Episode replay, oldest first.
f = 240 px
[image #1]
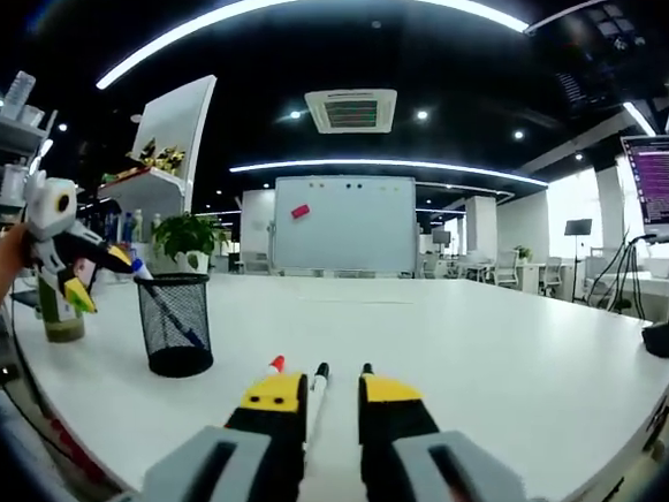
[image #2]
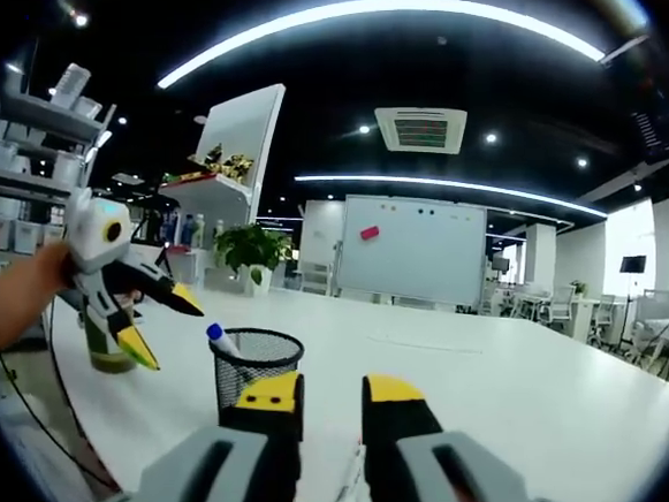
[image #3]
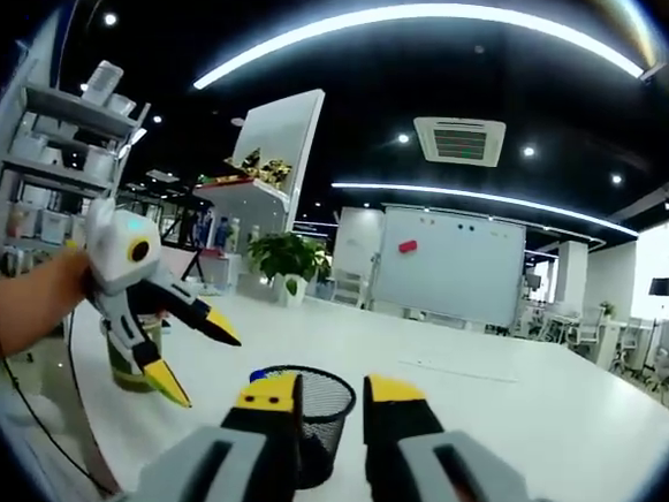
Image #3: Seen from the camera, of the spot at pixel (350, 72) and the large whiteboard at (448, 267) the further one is the spot at pixel (350, 72).
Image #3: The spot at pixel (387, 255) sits 1.4 metres from the camera.
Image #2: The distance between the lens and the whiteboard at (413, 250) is 1.4 metres.
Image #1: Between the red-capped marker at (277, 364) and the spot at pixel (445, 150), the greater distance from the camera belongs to the spot at pixel (445, 150).
